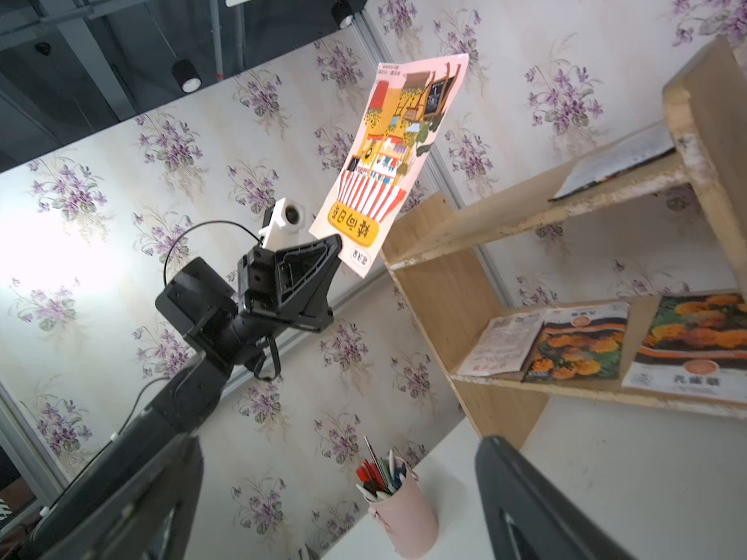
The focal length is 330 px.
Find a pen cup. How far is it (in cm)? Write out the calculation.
Position in the image: (405, 516)
Opposite edges: (385, 531), (427, 502)
Size in the image = √((427 - 385)² + (531 - 502)²) = 51 px
Real size ≈ 8.5 cm
Depth = focal length · real size / size in the image = 330 · 8.5 / 51 = 55.0 cm
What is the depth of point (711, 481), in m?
0.432
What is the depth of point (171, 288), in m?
0.365
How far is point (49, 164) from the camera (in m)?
0.625
